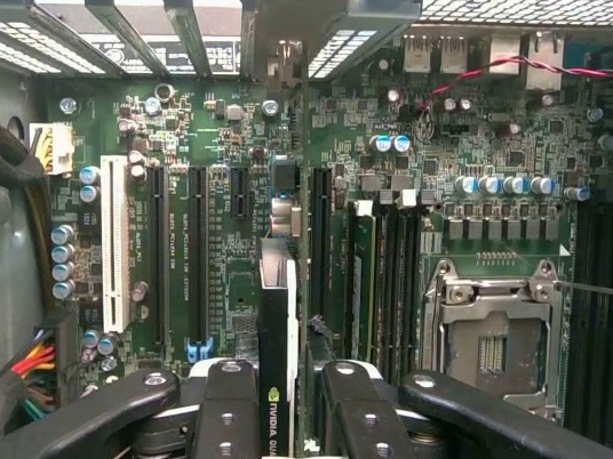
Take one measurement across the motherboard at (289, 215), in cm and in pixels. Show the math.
Actual size ≈ 27.3 cm
Edge pixels: (53, 200), (574, 234)
Size in the image = √((574 - 53)² + (234 - 200)²) = 522 px
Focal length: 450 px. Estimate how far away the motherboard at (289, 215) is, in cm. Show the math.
Depth = focal length × actual size / size in the image = 450 × 27.3 / 522 = 23.5 cm
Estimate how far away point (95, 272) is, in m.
0.228
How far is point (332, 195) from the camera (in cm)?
23.1
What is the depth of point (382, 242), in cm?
22.8
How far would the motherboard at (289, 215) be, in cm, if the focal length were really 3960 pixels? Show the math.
Depth = focal length × actual size / size in the image = 3960 × 27.3 / 522 = 207.1 cm
